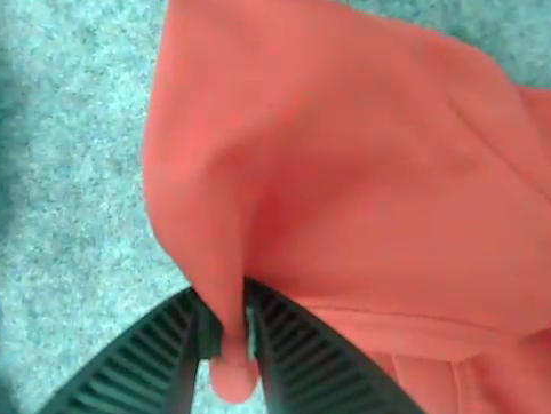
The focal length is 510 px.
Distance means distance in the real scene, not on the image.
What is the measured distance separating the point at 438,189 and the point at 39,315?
0.133 metres

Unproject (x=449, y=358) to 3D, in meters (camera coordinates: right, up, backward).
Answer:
(0.051, -0.044, -0.154)

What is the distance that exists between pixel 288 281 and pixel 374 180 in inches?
1.45

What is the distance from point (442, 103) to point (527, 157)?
0.028m

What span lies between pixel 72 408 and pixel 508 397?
0.407ft

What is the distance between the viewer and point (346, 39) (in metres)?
0.125

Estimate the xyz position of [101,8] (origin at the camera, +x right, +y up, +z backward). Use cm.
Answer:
(-5.0, 5.7, -14.7)

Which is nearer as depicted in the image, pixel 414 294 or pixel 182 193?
pixel 182 193

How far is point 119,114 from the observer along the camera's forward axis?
0.154 meters

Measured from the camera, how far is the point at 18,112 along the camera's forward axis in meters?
0.154

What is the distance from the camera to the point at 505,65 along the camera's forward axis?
0.146 m

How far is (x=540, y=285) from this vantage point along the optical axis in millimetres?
145

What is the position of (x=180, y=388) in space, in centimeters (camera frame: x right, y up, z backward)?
(-1.8, -3.4, -9.6)

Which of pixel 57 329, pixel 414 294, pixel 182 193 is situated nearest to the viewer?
pixel 182 193

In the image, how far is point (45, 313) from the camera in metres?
0.170

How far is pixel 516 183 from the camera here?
14.1 centimetres

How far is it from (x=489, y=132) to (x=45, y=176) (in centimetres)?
13.0

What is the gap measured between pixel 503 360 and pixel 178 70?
122 millimetres

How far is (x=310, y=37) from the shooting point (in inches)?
4.88

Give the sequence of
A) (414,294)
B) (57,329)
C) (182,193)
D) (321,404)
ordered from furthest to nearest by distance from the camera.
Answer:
(57,329), (414,294), (182,193), (321,404)

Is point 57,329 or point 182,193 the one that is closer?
point 182,193

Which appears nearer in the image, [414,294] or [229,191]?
[229,191]

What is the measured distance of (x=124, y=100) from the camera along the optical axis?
0.153 metres
